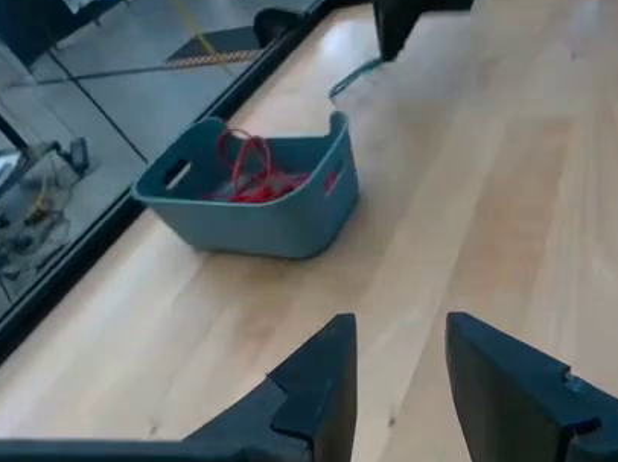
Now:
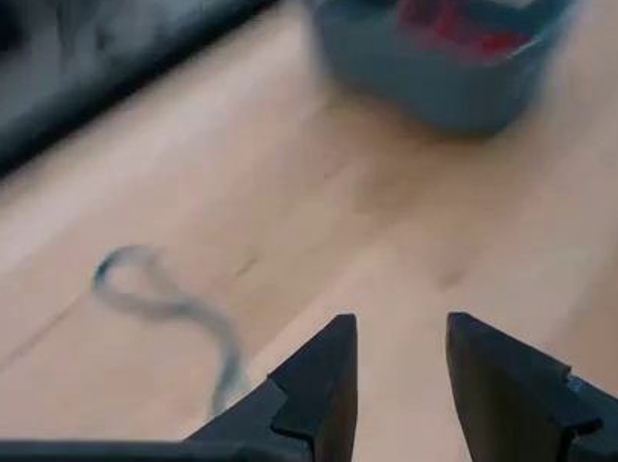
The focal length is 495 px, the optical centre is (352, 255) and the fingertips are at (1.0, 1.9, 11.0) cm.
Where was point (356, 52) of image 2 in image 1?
[204, 223]
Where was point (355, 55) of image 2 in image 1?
[204, 226]
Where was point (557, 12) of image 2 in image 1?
[340, 139]
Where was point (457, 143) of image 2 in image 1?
[303, 265]
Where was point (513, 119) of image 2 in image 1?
[337, 234]
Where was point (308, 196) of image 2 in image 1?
[197, 346]
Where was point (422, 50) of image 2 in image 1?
[250, 205]
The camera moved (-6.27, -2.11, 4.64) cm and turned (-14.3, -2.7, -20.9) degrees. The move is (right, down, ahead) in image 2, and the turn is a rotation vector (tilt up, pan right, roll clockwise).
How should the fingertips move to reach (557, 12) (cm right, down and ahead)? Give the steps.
Match in image 1: (340, 139)
Lens distortion: small
Corrected for the turn = (340, 139) rotated by (14.3, 2.7, 20.9) degrees = (433, 8)
Shift in x = 433 − 557 = -124 px
Pixels from centre = 433 − 352 = 81 px
Depth = (focal length × move right − pixels from centre × move ahead) ÷ shift = (495 × (-6.27) − 81 × 4.64) ÷ (-124) = (-3103.65 − 375.84) ÷ (-124) = -3479.49 ÷ (-124) = 28.1 cm
Right of the camera ≈ 11.8 cm
Down from the camera ≈ -14.0 cm
Offset = (right, down, depth) − fingertips = (11.8, -14.0, 28.1) − (1.0, 1.9, 11.0) = (10.8, -15.9, 17.1) cm
Would the fingertips close on that exact spot? no
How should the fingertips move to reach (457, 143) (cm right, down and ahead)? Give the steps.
Match in image 1: (303, 265)
Lens distortion: small
Corrected for the turn = (303, 265) rotated by (14.3, 2.7, 20.9) degrees = (347, 128)
Shift in x = 347 − 457 = -110 px
Pixels from centre = 347 − 352 = -5 px
Depth = (focal length × move right − pixels from centre × move ahead) ÷ shift = (495 × (-6.27) − (-5) × 4.64) ÷ (-110) = (-3103.65 − (-23.2)) ÷ (-110) = -3080.45 ÷ (-110) = 28.0 cm
Right of the camera = (x − centre x) × depth ÷ focal length = (457 − 352) × 28.0 ÷ 495 = 5.9 cm
Down from the camera = (y − centre y) × depth ÷ focal length = (143 − 255) × 28.0 ÷ 495 = -6.3 cm
Offset = (right, down, depth) − fingertips = (5.9, -6.3, 28.0) − (1.0, 1.9, 11.0) = (4.9, -8.2, 17.0) cm
Would the fingertips close on that exact spot? no
